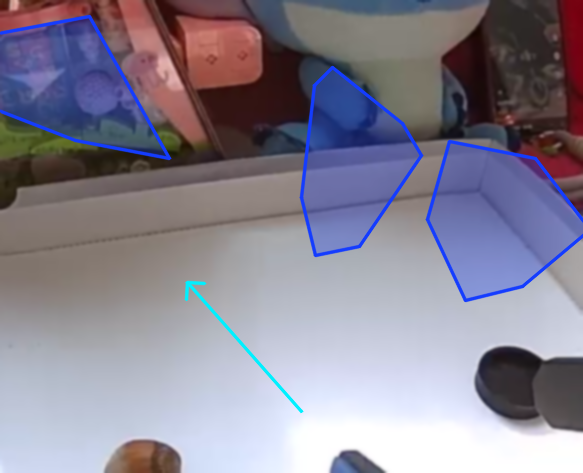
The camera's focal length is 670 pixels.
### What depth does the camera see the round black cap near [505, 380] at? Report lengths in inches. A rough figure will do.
10 inches.

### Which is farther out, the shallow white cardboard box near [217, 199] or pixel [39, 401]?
The shallow white cardboard box near [217, 199].

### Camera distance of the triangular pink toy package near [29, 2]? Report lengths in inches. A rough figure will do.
11 inches.

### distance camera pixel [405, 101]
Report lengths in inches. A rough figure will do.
14 inches.

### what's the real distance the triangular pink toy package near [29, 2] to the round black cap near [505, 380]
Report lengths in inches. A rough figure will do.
10 inches.

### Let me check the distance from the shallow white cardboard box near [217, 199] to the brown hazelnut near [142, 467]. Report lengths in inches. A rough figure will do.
6 inches.

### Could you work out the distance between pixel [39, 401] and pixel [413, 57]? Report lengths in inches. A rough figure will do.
10 inches.

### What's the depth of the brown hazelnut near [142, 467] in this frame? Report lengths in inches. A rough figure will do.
8 inches.

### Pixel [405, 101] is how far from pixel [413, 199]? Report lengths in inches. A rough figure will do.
2 inches.

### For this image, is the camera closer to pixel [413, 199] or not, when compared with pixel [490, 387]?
No.

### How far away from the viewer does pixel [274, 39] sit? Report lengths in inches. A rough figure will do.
14 inches.

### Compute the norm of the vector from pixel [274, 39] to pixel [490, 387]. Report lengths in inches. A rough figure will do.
8 inches.

